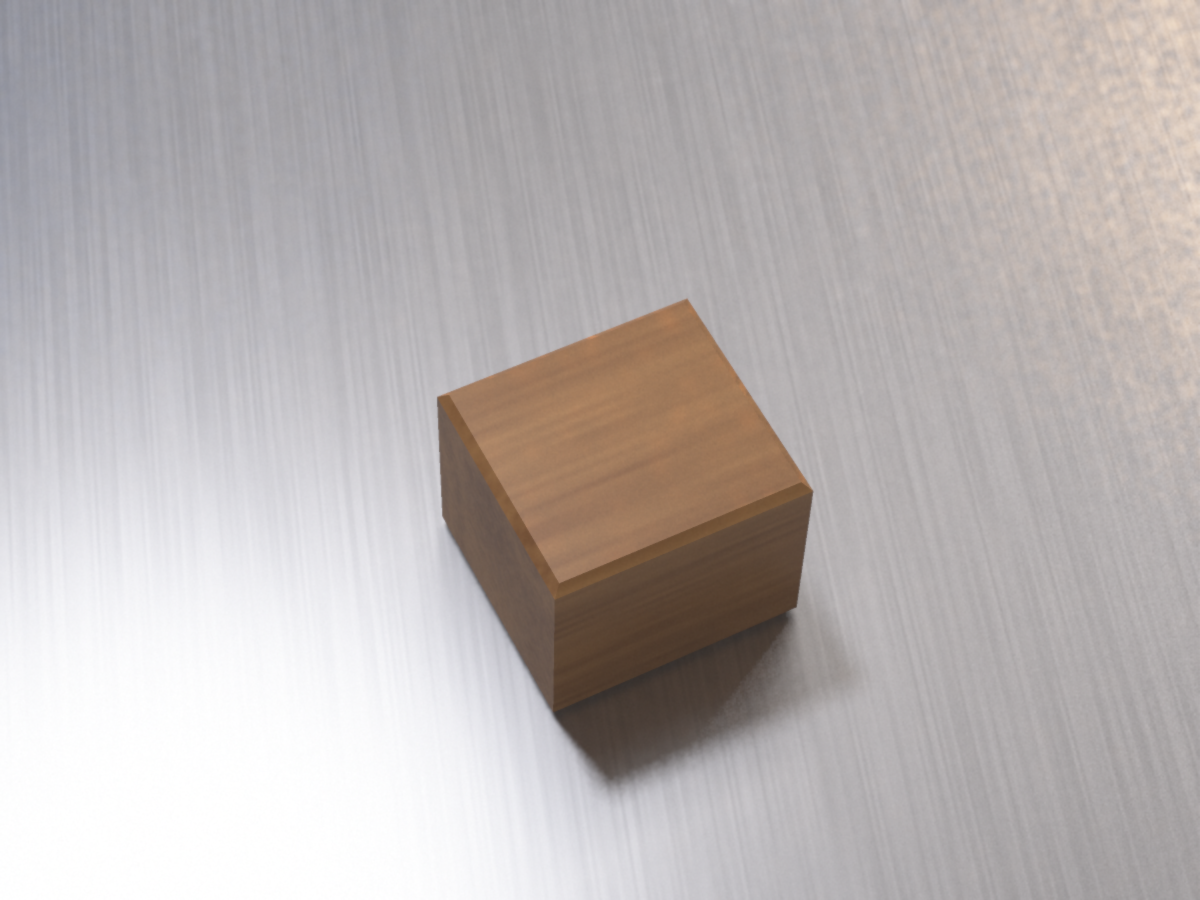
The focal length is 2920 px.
Taking the spot at pixel (x=549, y=627) as the closer one, how much farther is the spot at pixel (x=314, y=8)?
(1) 159 mm (2) 96 mm
2
How far does the block at pixel (x=622, y=502) lie from the point of view of this shot?
(1) 3084 mm (2) 406 mm (3) 798 mm (4) 1569 mm
2
How far is the block at pixel (x=622, y=502) from the spot at pixel (x=56, y=713)?
(1) 898 mm (2) 416 mm (3) 193 mm (4) 89 mm
4
Which object lies further away from the lens, the spot at pixel (x=680, y=616) or the spot at pixel (x=596, y=129)?
(1) the spot at pixel (x=596, y=129) (2) the spot at pixel (x=680, y=616)
1
